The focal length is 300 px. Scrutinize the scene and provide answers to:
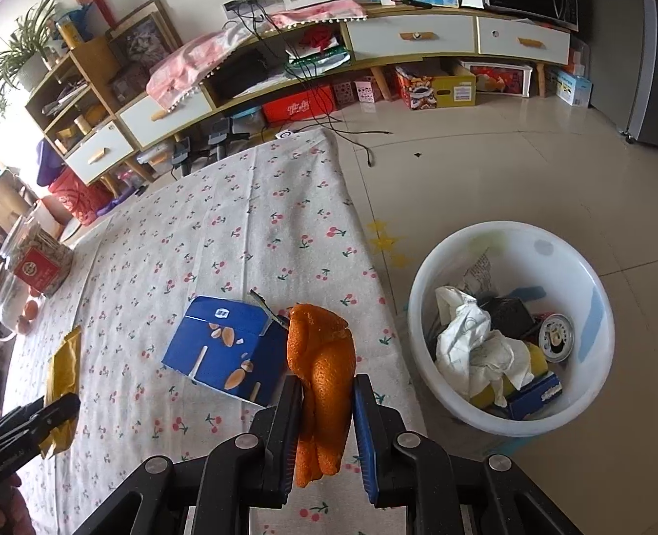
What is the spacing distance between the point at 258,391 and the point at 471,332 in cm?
15.8

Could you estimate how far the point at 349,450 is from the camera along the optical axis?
16.8cm

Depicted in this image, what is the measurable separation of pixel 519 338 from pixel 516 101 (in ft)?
4.067

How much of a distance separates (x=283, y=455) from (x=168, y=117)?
50.20 inches

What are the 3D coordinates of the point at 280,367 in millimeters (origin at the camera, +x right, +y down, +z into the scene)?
(-35, 71, 203)

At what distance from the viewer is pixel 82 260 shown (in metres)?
0.400

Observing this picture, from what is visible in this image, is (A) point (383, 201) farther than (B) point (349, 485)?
Yes

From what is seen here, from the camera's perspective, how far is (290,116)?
111.5cm

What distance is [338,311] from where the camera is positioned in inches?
9.08

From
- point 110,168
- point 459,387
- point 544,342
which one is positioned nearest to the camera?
point 459,387

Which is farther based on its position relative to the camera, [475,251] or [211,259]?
[211,259]

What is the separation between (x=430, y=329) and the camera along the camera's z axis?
23.7cm

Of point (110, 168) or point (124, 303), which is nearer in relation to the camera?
point (124, 303)

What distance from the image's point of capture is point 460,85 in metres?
0.897

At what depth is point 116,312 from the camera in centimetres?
30.1

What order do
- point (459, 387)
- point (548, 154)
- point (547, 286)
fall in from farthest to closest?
point (548, 154)
point (547, 286)
point (459, 387)

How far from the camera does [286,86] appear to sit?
957 mm

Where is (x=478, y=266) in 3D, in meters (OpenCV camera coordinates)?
(0.146, -0.004, 0.269)

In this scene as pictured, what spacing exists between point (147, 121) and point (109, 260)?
91.3 cm

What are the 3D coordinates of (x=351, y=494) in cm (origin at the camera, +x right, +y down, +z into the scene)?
(1.5, 14.1, 14.8)

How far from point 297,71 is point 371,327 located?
1017 millimetres

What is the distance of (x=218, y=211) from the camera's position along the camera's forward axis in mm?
340

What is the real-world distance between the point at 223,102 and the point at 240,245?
999mm
